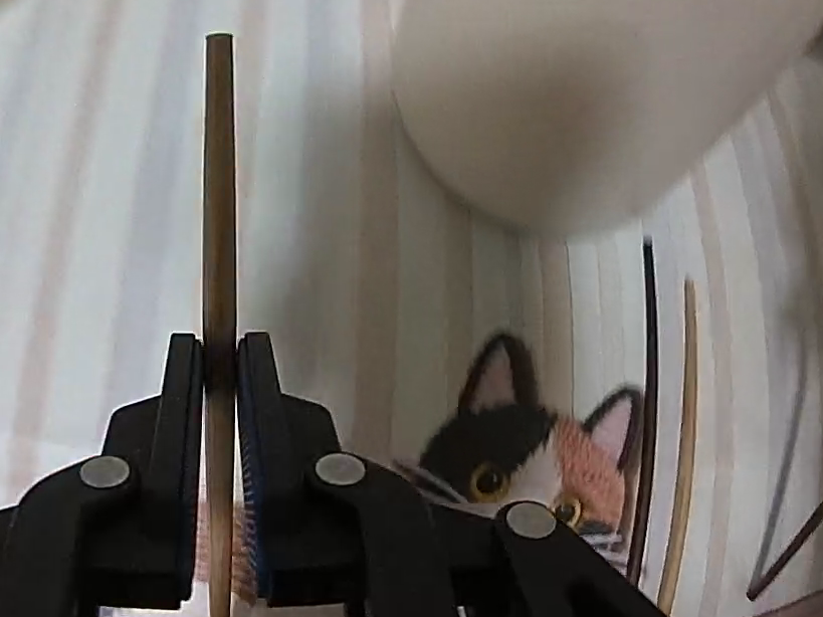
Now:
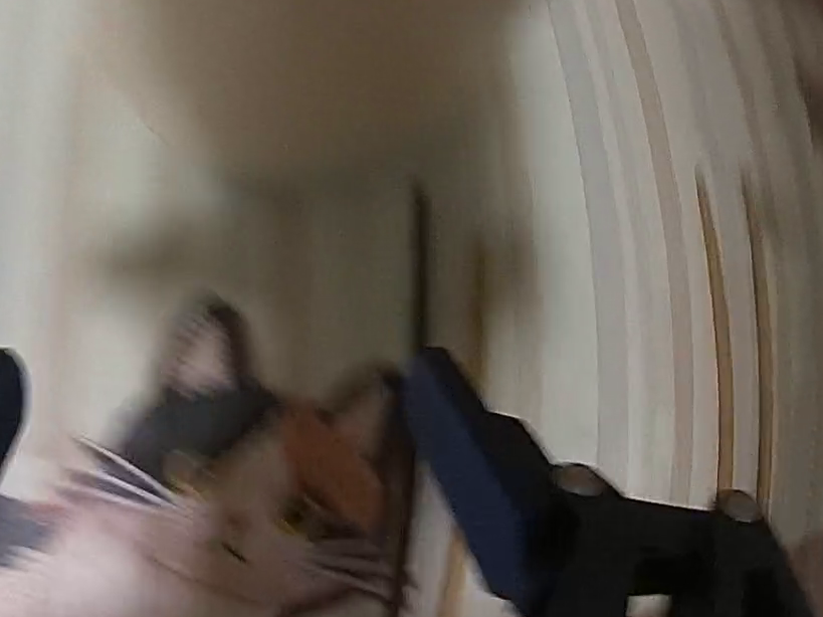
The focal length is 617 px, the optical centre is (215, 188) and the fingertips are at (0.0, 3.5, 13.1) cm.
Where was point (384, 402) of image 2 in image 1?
[628, 417]
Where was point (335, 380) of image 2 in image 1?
[590, 398]
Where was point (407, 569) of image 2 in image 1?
[641, 558]
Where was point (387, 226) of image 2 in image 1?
[625, 272]
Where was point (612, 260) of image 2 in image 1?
[776, 301]
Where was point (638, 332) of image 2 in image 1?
[795, 360]
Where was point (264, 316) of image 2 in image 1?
[536, 345]
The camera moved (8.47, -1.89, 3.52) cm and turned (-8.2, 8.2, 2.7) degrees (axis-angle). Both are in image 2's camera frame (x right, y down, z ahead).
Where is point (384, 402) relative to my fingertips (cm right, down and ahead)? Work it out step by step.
In image 1: (628, 417)
Lens distortion: too large to triangulate
Depth: about 20.3 cm
Right of the camera: about 6.0 cm
Down from the camera: about 7.6 cm
From the fingertips = (right, down, depth) - fingertips = (6.0, 7.6, 20.3) - (0.0, 3.5, 13.1) = (6.0, 4.1, 7.2) cm
Would closing now pinch that exact spot? no
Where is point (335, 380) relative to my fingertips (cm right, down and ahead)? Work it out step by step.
In image 1: (590, 398)
Lens distortion: too large to triangulate
Depth: about 20.6 cm
Right of the camera: about 4.2 cm
Down from the camera: about 6.7 cm
From the fingertips = (right, down, depth) - fingertips = (4.2, 6.7, 20.6) - (0.0, 3.5, 13.1) = (4.2, 3.2, 7.5) cm
Would closing now pinch that exact spot? no
